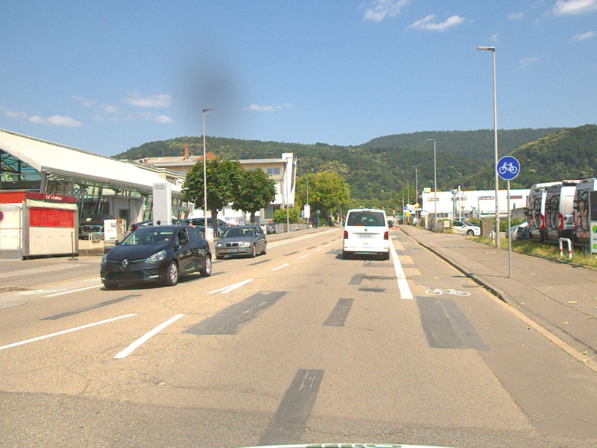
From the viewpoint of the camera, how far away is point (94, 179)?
44408 mm

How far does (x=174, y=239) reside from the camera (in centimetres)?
1615

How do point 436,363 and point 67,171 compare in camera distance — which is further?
point 67,171

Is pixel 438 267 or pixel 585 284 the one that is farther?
pixel 438 267

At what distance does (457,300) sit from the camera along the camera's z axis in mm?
12420

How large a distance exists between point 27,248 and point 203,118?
1893 centimetres

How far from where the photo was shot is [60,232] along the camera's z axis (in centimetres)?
2872

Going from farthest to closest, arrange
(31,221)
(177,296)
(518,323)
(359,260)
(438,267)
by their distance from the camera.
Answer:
1. (31,221)
2. (359,260)
3. (438,267)
4. (177,296)
5. (518,323)

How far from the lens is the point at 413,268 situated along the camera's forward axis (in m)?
19.8

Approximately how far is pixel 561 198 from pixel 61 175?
31086 millimetres

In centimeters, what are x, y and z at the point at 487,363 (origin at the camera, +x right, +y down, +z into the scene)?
(218, 153, 690)

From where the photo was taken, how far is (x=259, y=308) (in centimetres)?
1074

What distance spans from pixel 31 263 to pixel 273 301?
17.3 metres

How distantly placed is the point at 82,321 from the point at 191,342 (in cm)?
269

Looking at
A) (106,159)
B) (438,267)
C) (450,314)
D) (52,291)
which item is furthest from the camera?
(106,159)

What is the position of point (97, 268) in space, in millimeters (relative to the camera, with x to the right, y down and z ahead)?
(-7567, 1587, 22991)

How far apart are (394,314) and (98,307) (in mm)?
5410

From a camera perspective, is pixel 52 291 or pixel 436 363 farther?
pixel 52 291

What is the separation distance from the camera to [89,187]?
41.2 m

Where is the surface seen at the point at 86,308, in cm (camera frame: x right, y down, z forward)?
(-384, 146, 1107)

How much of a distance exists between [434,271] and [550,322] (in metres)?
9.59

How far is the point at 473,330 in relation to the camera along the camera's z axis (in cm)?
891

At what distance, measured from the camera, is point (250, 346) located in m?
7.60
